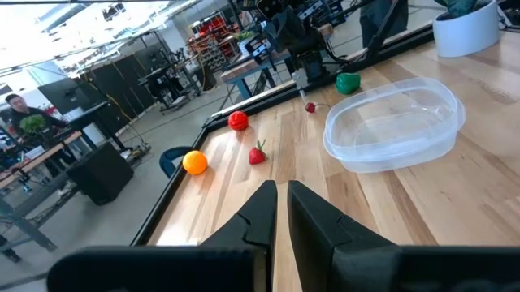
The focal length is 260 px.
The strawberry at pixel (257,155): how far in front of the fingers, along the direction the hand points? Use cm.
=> 36.6 centimeters ahead.
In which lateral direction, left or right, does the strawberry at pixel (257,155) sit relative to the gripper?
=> Left, judging by the image.
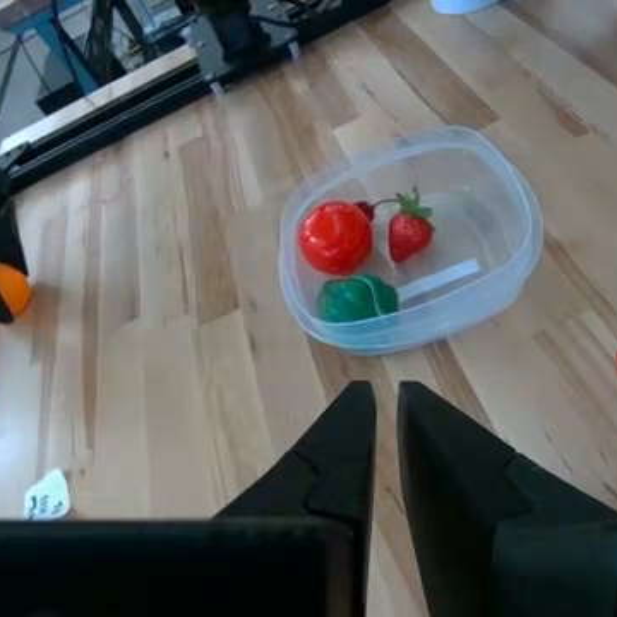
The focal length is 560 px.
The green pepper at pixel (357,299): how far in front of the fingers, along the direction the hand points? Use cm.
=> 24.2 centimeters ahead.
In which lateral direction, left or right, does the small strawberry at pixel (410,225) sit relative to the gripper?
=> Right, judging by the image.
